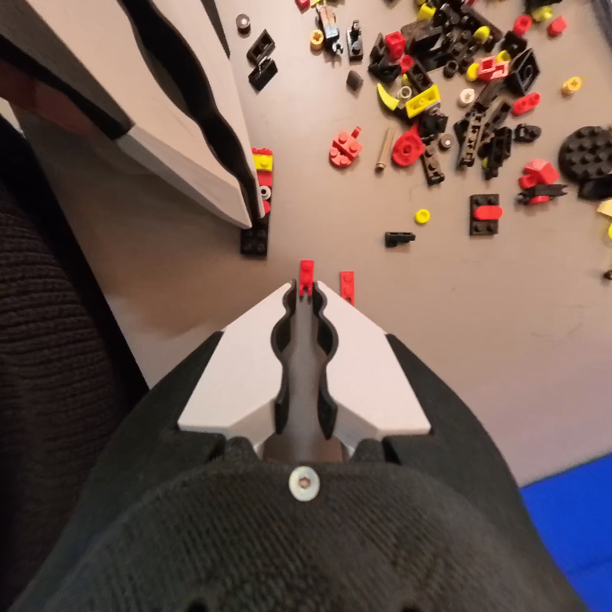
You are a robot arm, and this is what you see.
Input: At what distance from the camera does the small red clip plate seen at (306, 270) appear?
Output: 15.8 cm
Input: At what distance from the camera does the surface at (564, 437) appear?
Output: 17.2 cm
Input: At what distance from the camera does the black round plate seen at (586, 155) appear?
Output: 15.2 cm
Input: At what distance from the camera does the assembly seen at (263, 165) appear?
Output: 14.6 cm
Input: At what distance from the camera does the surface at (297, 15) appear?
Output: 15.0 cm
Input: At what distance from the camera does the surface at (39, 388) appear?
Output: 12.5 cm
